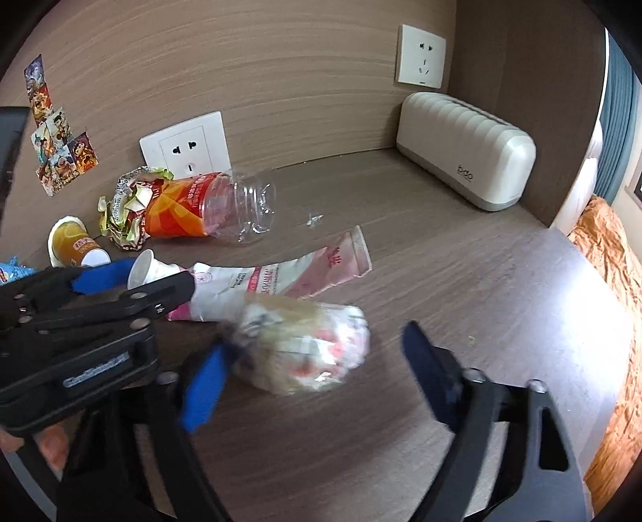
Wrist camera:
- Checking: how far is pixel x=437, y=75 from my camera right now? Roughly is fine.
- 24 cm
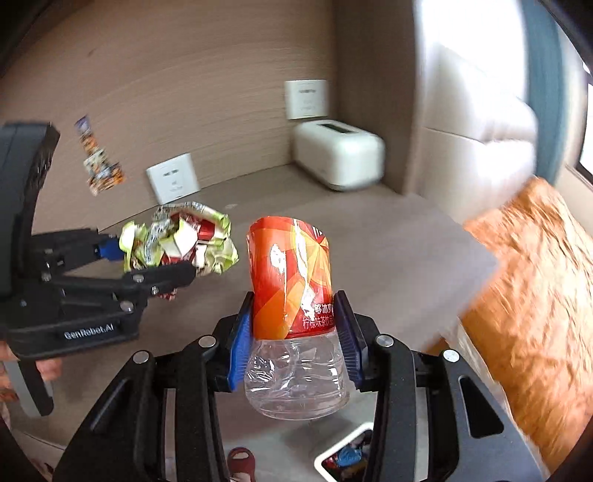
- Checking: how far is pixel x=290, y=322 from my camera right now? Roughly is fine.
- 10 cm
